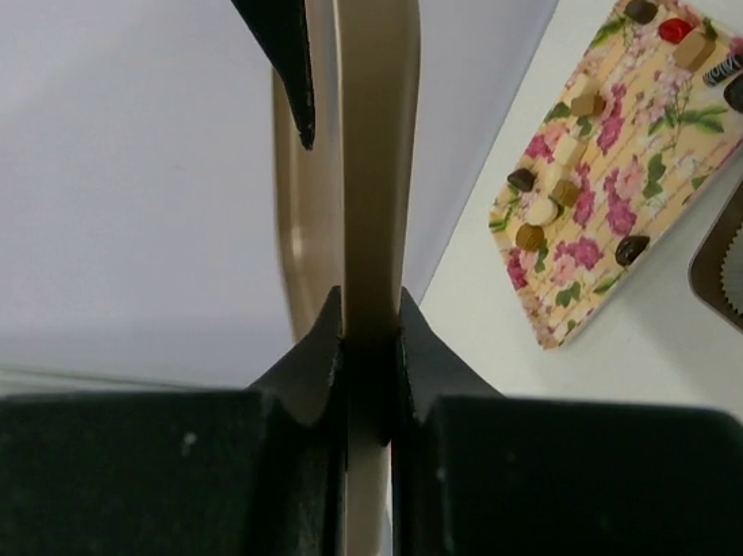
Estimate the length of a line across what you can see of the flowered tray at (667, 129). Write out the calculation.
Actual span: about 29.4 cm
Edge pixels: (523, 305), (717, 24)
Span in the image = sqrt((717 - 523)^2 + (305 - 24)^2) = 341 px
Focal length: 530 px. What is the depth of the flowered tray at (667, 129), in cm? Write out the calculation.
Distance = focal length * actual span / span in the image = 530 * 29.4 / 341 = 45.7 cm
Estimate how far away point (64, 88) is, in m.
0.59
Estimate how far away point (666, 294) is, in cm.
39.9
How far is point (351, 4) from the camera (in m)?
0.08
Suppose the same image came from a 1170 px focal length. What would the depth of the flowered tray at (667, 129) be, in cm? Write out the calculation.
Distance = focal length * actual span / span in the image = 1170 * 29.4 / 341 = 100.9 cm
